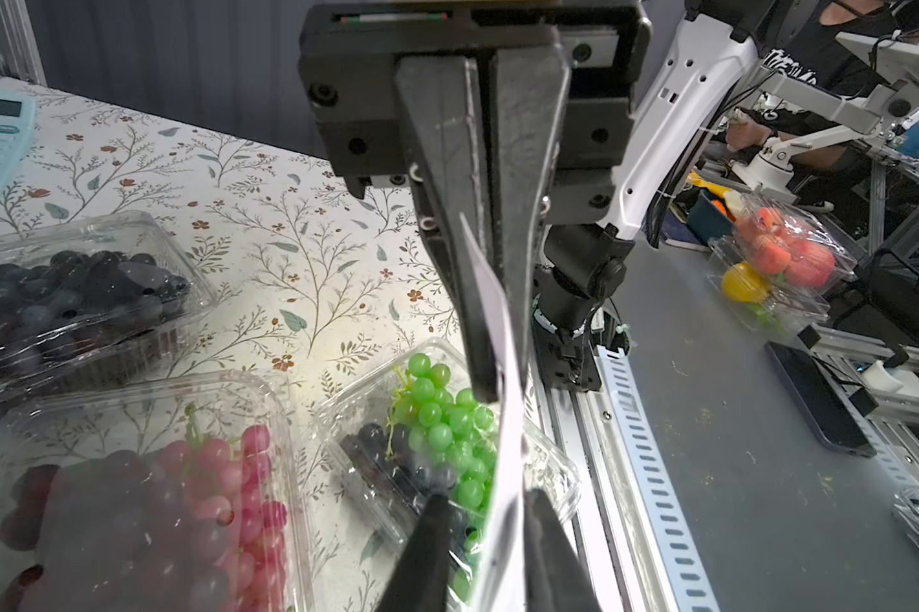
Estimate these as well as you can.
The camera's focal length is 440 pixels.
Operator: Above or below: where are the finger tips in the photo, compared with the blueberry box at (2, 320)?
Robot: The finger tips appear below the blueberry box at (2, 320) in the photo.
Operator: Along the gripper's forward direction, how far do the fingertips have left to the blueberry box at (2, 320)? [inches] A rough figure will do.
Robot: Something like 7 in.
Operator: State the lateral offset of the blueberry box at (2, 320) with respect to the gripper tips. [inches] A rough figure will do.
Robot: Looks like 12 in to the left.
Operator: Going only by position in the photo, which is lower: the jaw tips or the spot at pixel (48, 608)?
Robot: In the photo, the spot at pixel (48, 608) appears lower than the jaw tips.
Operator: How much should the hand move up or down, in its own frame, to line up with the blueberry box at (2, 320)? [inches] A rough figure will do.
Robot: It's 3 in down in the gripper's frame.
